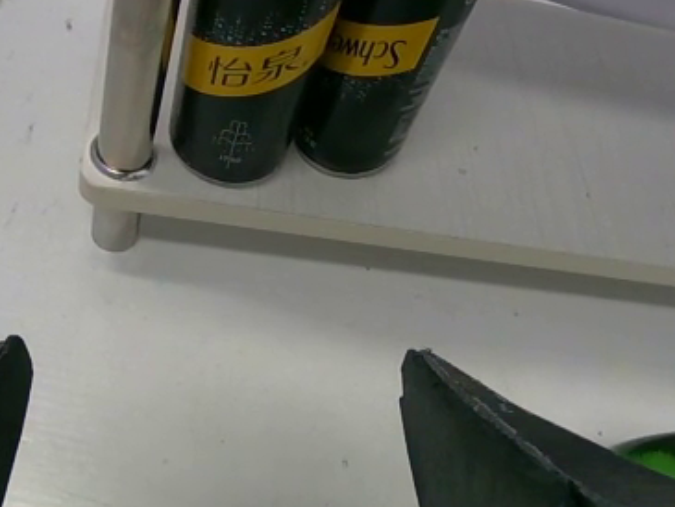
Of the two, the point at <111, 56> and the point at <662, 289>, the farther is the point at <662, 289>.
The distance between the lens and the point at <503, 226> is 37.8 cm.
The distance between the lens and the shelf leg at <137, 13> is 24.8 cm.
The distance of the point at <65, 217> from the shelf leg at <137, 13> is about 15.6 cm.
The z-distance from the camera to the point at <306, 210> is 34.2 cm.
